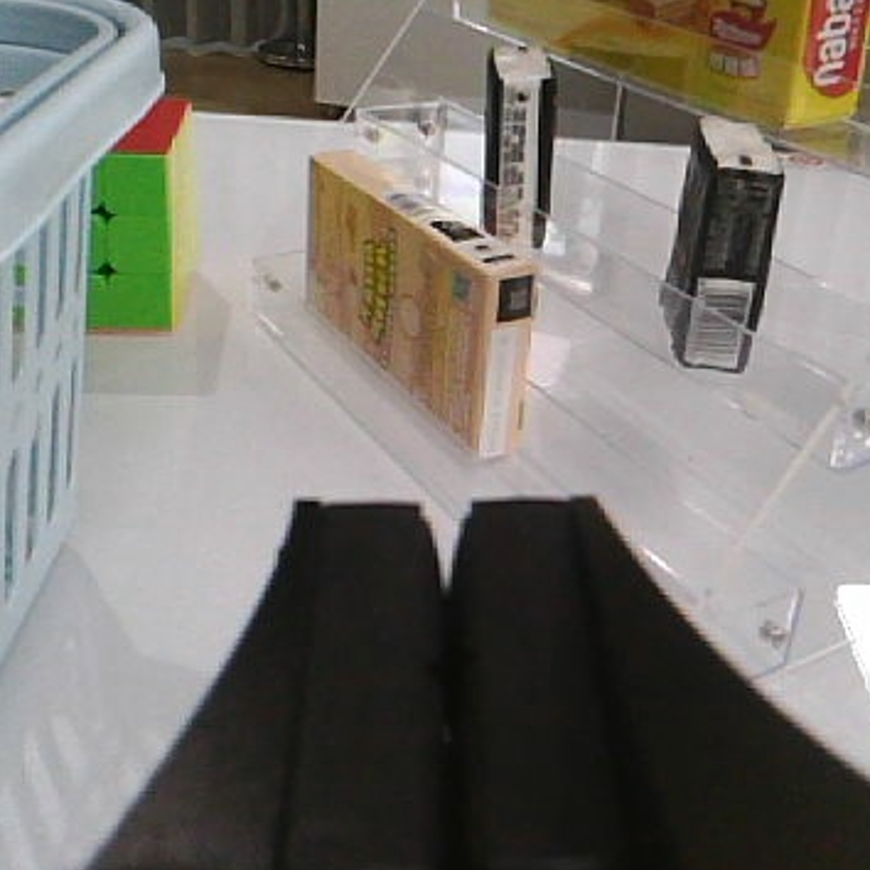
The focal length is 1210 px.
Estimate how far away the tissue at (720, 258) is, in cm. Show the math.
Real size ≈ 8.3 cm
Edges: (698, 367), (747, 126)
Size in the image = sqrt((747 - 698)^2 + (367 - 126)^2) = 246 px
Distance = focal length * real size / size in the image = 1210 * 8.3 / 246 = 40.8 cm
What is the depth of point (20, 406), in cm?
33.5
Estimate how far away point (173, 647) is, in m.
0.384
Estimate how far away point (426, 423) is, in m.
0.511
